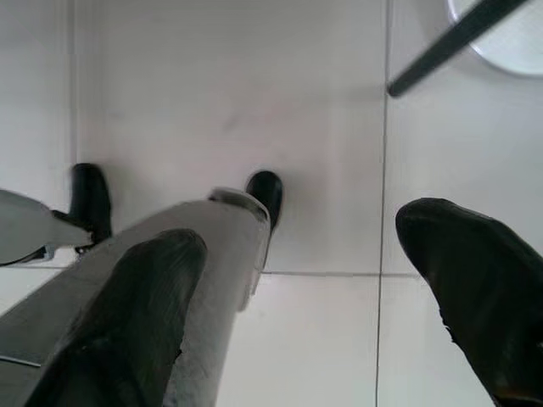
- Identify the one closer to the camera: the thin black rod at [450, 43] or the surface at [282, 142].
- The thin black rod at [450, 43].
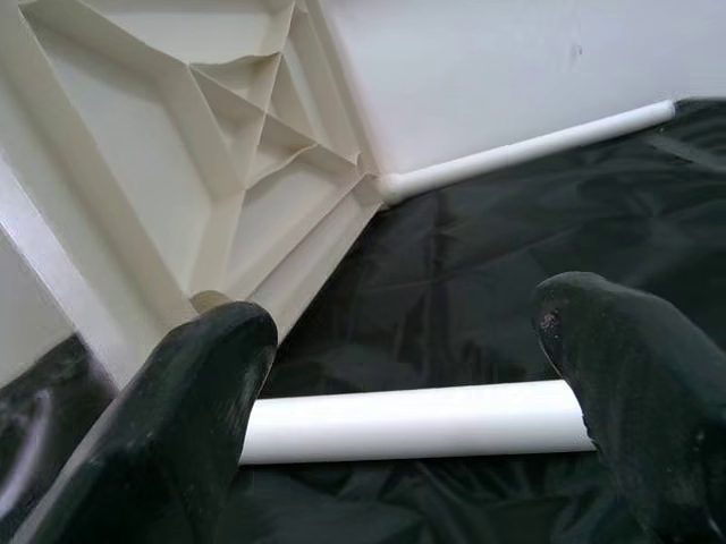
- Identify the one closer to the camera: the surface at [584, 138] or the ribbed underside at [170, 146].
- The ribbed underside at [170, 146].
